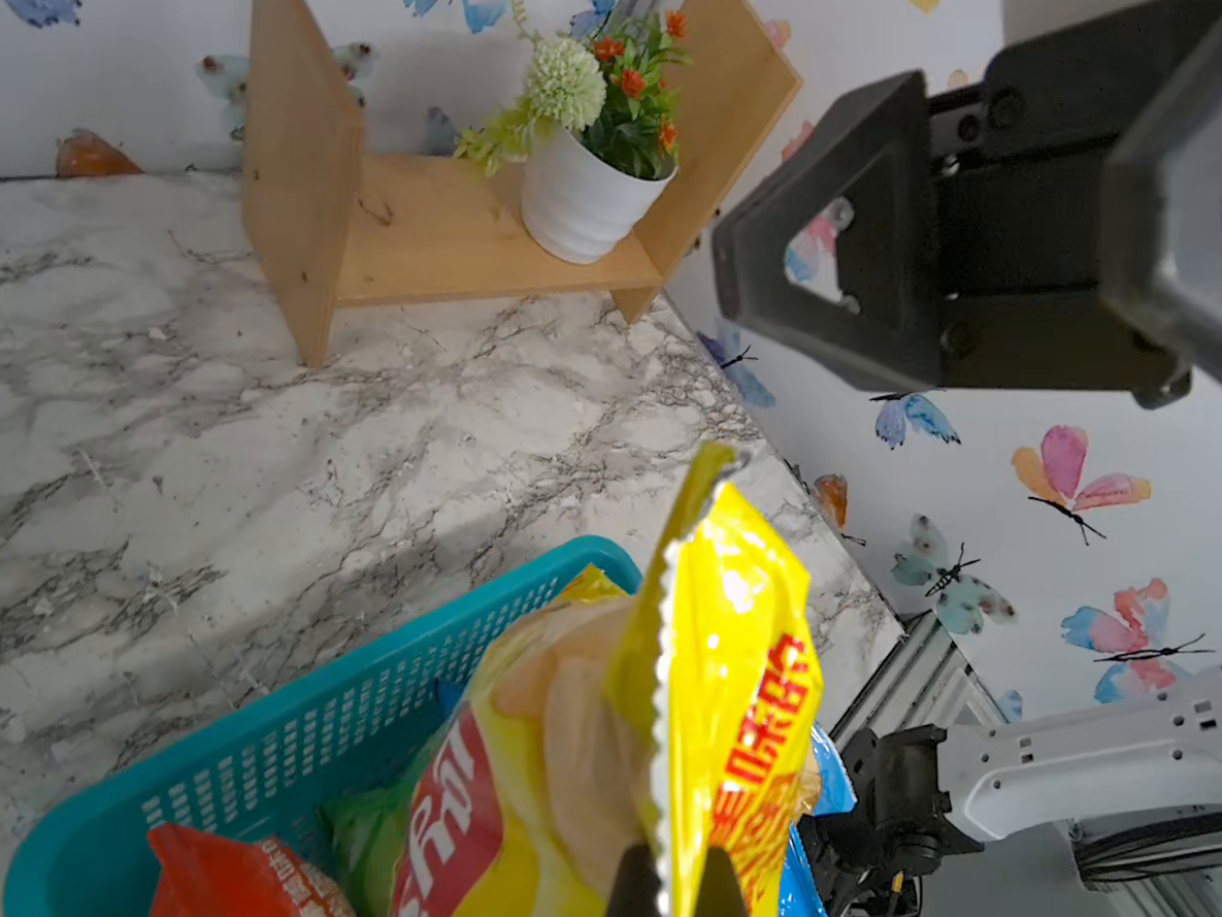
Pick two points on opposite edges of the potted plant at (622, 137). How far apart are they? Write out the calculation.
Actual size ≈ 14.6 cm
Edge pixels: (528, 75), (674, 172)
Size in pixels = √((674 − 528)² + (172 − 75)²) = 175 px
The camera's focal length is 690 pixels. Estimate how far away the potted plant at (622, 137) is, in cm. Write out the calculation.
Depth = focal length × actual size ÷ size in pixels = 690 × 14.6 ÷ 175 = 57.6 cm
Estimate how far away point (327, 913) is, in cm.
26.0
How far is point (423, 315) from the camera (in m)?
0.647
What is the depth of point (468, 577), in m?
0.550
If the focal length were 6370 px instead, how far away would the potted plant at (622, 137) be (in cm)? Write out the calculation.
Depth = focal length × actual size ÷ size in pixels = 6370 × 14.6 ÷ 175 = 531.4 cm
